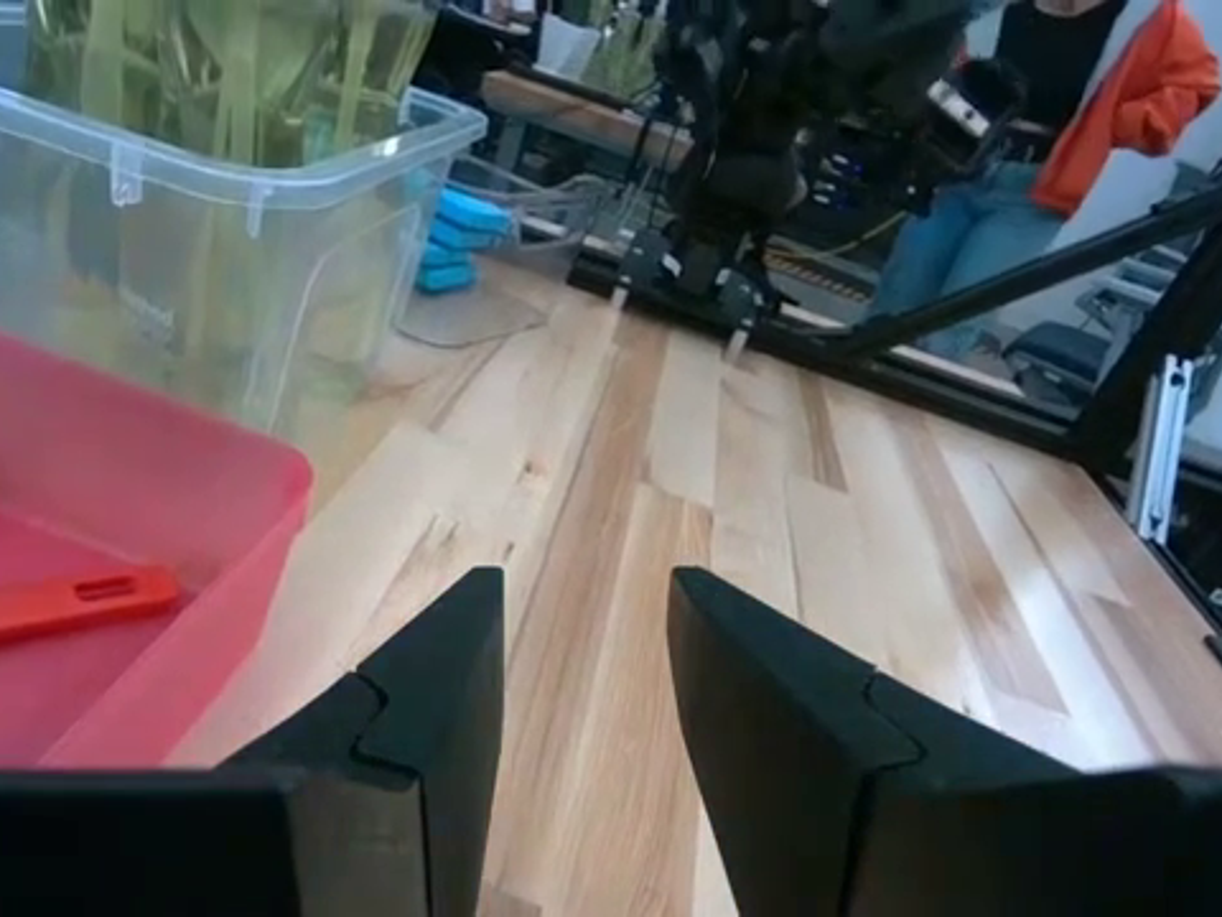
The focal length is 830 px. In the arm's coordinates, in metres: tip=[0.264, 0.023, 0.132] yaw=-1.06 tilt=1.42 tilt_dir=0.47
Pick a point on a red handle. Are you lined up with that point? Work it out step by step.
Red handle: pixel (16, 612)
Spot straight below the gripper: below the image
Error right in the image ≈ -0.144 m
Error up in the image ≈ 0.121 m
Image right, in the arm's axes = (cos(yaw), sin(yaw)) = (cos(-1.06), sin(-1.06)) = (0.489, -0.872)
Image up, in the arm's axes = (-sin(yaw), cos(yaw)) = (0.872, 0.489)
Move = error right * image right + error up * image up = -0.144 * (0.489, -0.872) + 0.121 * (0.872, 0.489) = (0.035, 0.185) m
Goal = tip + move = (0.264, 0.023) + (0.035, 0.185) = (0.299, 0.208) m
Distance to move = sqrt(0.035^2 + 0.185^2) = 0.188 m
Lined up (within 0.02 m)? 0.188 >= 0.02, so no
